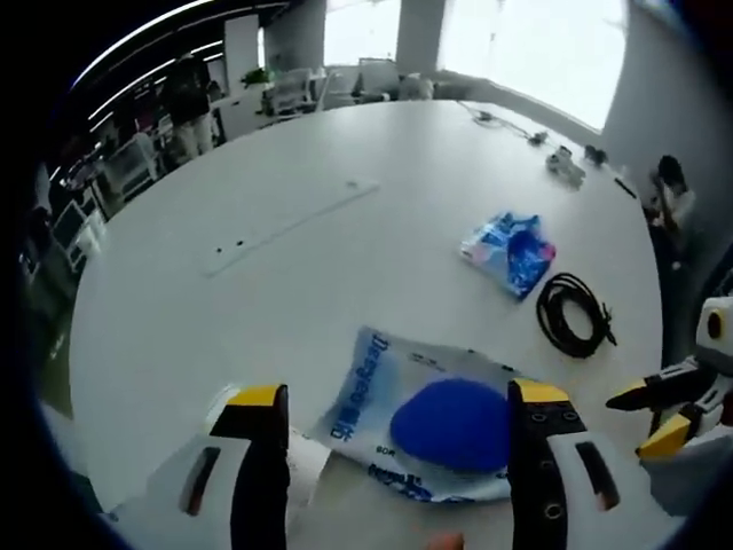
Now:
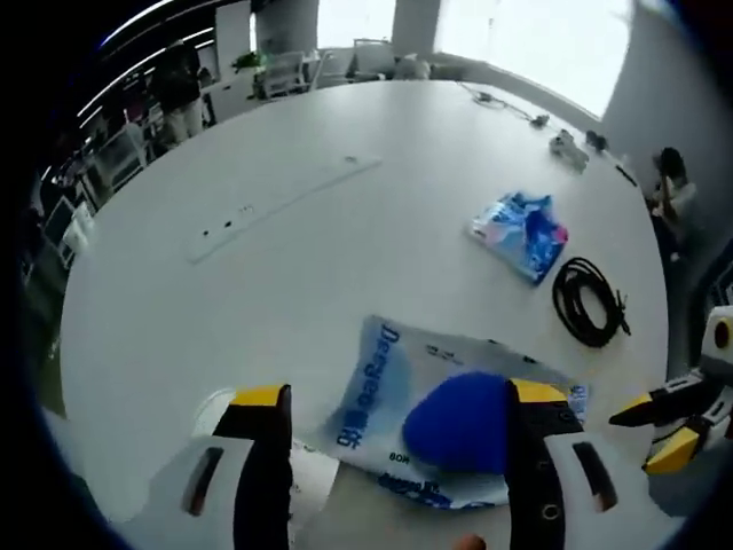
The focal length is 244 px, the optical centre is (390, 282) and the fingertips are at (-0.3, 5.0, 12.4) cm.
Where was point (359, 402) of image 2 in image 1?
[352, 399]
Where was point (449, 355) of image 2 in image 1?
[432, 362]
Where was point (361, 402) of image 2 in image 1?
[353, 400]
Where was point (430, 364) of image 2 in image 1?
[415, 370]
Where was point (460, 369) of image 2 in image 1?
[443, 375]
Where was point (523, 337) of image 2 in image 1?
[505, 348]
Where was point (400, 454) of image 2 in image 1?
[386, 447]
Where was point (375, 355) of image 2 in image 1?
[366, 360]
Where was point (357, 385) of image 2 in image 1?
[351, 385]
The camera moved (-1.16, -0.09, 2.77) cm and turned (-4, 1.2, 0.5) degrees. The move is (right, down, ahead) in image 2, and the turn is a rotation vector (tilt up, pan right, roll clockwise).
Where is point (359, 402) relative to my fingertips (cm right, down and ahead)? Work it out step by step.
Same point in image 1: (352, 399)
Lens distortion: too large to triangulate
Depth by eye: about 14.1 cm
Right of the camera: about -1.9 cm
Down from the camera: about 7.6 cm
Offset = (right, down, depth) - fingertips = (-1.9, 7.6, 14.1) - (-0.3, 5.0, 12.4) = (-1.6, 2.6, 1.7) cm
Between the fingers? no
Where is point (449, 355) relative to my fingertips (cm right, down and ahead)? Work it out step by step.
Same point in image 1: (432, 362)
Lens distortion: too large to triangulate
Depth by eye: about 17.0 cm
Right of the camera: about 4.4 cm
Down from the camera: about 5.4 cm
Offset = (right, down, depth) - fingertips = (4.4, 5.4, 17.0) - (-0.3, 5.0, 12.4) = (4.7, 0.4, 4.6) cm
Between the fingers? no
